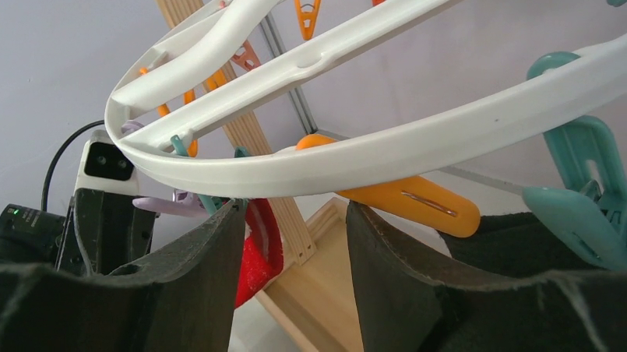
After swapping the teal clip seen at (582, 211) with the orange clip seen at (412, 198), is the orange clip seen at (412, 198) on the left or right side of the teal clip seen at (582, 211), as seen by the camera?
right
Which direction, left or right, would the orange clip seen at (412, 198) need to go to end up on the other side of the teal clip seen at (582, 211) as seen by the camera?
right
